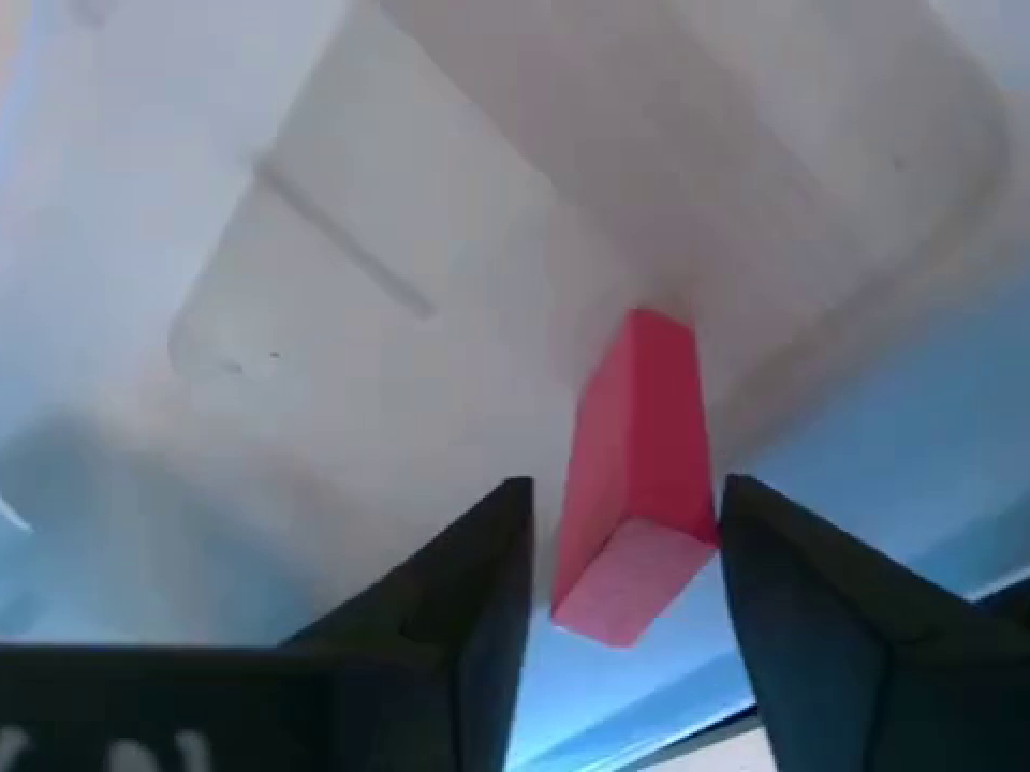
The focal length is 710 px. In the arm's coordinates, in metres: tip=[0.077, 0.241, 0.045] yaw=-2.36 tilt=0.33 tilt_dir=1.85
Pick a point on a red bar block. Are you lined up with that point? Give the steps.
Red bar block: at (640, 539)
Going straight down, the gripper lands at: (631, 489)
Error right in the picture ≈ 0.002 m
Error up in the picture ≈ -0.001 m
Picture right, in the arm's axes = (cos(yaw), sin(yaw)) = (cos(-2.36), sin(-2.36)) = (-0.710, -0.704)
Picture up, in the arm's axes = (-sin(yaw), cos(yaw)) = (0.704, -0.710)
Move = error right × picture right + error up × picture up = 0.002 × (-0.710, -0.704) + (-0.001) × (0.704, -0.710) = (-0.002, -0.001) m
Goal = tip + move = (0.077, 0.241) + (-0.002, -0.001) = (0.075, 0.240) m
Length of the move = √((-0.002)² + (-0.001)²) = 0.002 m
Lined up (within 0.02 m)? 0.002 < 0.02, so yes
